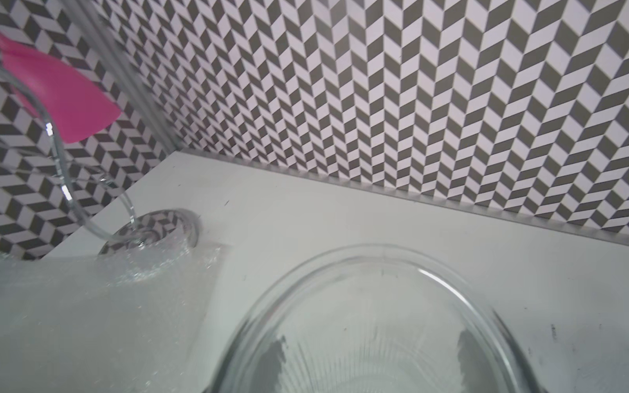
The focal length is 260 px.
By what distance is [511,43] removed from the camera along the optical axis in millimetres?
274

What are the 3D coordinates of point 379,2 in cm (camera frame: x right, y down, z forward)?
(8.1, -22.1, 30.7)

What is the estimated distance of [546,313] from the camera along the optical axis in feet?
0.983

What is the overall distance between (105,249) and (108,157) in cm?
19.4

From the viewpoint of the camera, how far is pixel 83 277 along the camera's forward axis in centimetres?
45.5

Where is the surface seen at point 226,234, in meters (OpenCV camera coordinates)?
(-0.149, 0.061, 0.481)

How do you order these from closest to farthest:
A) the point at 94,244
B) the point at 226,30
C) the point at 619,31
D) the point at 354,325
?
the point at 354,325 → the point at 619,31 → the point at 226,30 → the point at 94,244

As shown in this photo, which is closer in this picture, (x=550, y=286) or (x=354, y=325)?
(x=354, y=325)

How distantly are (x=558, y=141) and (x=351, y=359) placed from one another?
0.415 m

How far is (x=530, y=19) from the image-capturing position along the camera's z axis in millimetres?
254

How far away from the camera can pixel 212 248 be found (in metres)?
0.460

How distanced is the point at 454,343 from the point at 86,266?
561 mm

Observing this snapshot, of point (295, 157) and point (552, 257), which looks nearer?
point (552, 257)

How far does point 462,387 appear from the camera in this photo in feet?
0.274

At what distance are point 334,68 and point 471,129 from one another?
0.218m

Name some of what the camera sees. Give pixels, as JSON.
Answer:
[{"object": "bare clear vase", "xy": [366, 335]}]

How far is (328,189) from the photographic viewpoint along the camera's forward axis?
1.685 feet

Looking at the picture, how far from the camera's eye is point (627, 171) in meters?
0.300
